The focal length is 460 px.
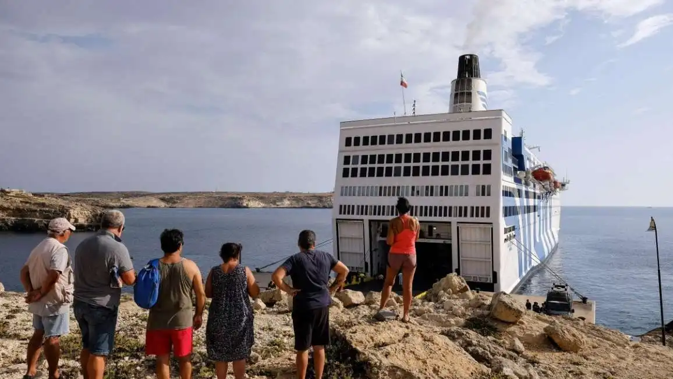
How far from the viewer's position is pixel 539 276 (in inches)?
1726

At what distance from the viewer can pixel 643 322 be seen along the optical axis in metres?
30.0

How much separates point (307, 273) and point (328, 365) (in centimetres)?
201

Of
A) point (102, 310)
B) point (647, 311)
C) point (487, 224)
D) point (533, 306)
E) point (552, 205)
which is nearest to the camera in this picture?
point (102, 310)

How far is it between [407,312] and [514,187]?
26.0 meters

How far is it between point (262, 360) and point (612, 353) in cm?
749

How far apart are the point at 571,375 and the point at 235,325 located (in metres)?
5.81

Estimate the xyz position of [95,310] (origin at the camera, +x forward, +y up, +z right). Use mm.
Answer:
(5027, -1319, -2628)

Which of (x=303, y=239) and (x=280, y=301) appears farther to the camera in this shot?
(x=280, y=301)

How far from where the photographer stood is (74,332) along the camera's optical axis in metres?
9.32

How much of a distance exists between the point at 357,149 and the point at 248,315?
24.6 meters

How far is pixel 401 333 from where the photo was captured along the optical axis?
24.3 feet

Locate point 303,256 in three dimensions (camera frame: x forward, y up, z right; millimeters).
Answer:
(5484, -794, -392)

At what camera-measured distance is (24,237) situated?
77125mm

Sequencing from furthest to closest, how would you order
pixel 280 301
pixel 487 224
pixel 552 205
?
1. pixel 552 205
2. pixel 487 224
3. pixel 280 301

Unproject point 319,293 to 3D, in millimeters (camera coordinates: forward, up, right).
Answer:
(5512, -1244, -206)

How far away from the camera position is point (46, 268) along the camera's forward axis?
548 centimetres

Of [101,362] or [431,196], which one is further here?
[431,196]

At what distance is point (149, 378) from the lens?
6.54 meters

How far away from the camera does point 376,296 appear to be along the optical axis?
13.3 metres

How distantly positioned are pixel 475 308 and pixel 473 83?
93.2ft

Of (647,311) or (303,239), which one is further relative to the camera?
(647,311)

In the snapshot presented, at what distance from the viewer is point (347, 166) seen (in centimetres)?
2977
